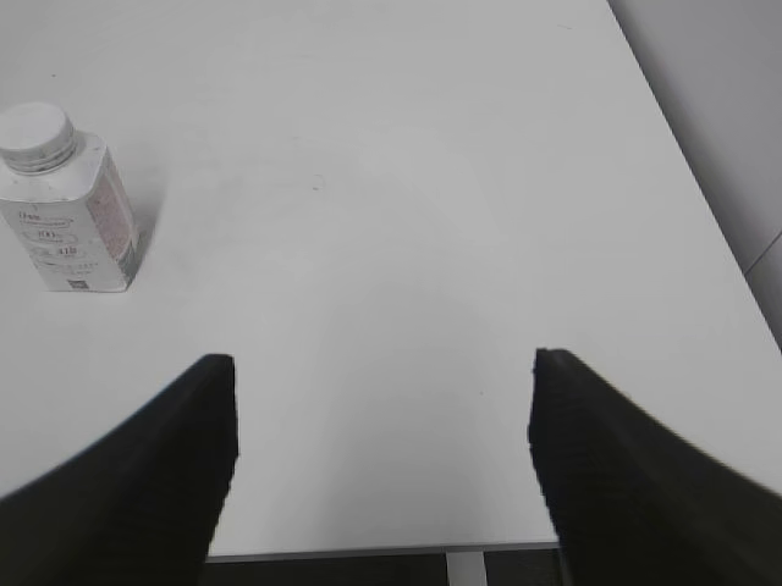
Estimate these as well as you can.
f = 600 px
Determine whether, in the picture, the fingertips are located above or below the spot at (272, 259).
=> below
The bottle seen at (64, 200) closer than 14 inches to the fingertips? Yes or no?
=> yes
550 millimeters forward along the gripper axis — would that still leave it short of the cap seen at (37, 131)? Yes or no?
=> no
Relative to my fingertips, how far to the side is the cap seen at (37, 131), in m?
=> left by 0.182
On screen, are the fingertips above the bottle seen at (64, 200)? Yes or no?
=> no
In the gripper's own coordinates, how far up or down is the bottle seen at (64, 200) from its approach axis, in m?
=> down by 0.029
